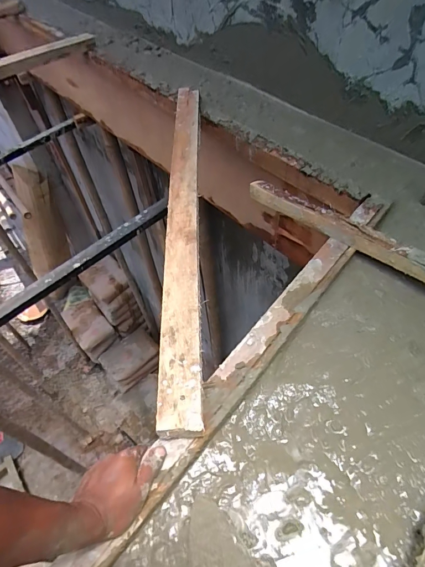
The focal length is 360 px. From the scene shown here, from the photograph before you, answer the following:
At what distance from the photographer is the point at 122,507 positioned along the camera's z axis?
0.415 metres

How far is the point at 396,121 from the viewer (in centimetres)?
85.1

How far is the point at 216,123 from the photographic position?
991mm

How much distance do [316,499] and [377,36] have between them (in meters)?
0.894

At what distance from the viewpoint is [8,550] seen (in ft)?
1.001

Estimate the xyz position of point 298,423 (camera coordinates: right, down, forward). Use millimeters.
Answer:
(122, 199, 515)

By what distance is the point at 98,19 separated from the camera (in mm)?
1659

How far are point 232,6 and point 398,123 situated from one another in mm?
587

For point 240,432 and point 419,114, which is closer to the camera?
point 240,432

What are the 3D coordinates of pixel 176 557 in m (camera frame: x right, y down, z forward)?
(-0.042, 0.323, 0.427)

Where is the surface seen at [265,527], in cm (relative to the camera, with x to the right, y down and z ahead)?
(6.5, 29.6, 43.9)

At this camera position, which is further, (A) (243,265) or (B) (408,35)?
(A) (243,265)

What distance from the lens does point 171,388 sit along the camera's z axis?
0.486 m

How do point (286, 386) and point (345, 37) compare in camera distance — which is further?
point (345, 37)

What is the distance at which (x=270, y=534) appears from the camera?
0.434 metres

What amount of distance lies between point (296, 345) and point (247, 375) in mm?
111

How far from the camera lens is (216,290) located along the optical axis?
2.072 meters

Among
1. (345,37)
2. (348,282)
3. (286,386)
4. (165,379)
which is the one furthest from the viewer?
(345,37)

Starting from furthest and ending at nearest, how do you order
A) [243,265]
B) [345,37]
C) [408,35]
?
[243,265], [345,37], [408,35]

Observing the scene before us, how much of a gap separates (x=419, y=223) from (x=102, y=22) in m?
1.680

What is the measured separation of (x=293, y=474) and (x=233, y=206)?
0.888m

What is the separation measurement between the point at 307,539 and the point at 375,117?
0.886 m

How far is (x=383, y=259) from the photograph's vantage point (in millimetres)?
645
